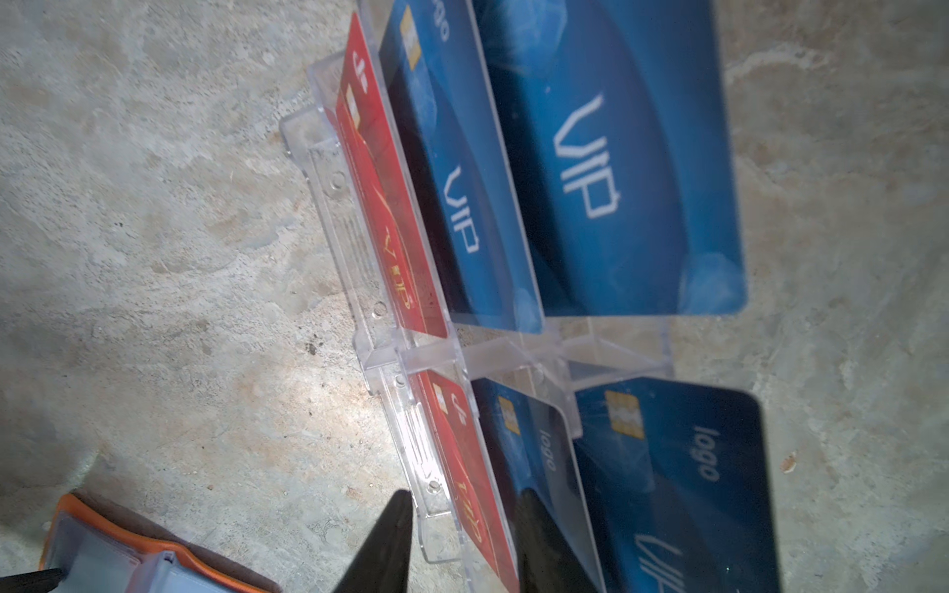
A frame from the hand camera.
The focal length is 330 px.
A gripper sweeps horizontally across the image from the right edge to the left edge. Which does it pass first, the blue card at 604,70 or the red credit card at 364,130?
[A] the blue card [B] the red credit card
[A]
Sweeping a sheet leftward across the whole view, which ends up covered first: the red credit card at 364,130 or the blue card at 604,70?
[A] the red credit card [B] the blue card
[B]
